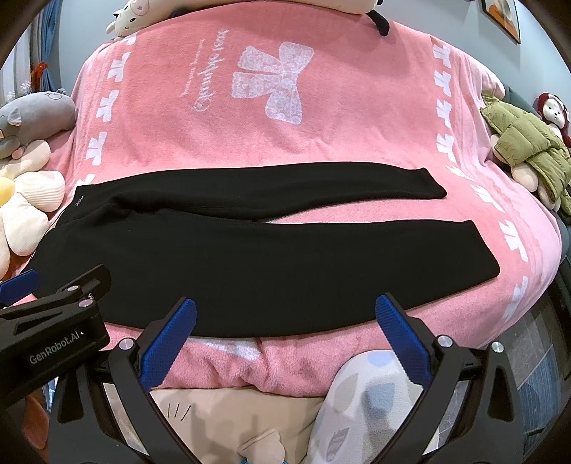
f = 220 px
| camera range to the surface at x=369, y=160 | 514 millimeters |
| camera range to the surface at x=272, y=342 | 225 millimeters |
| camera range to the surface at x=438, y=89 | 537 millimeters |
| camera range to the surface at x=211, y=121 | 542 millimeters |
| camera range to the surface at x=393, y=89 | 538 millimeters |
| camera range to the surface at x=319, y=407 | 197 millimeters |
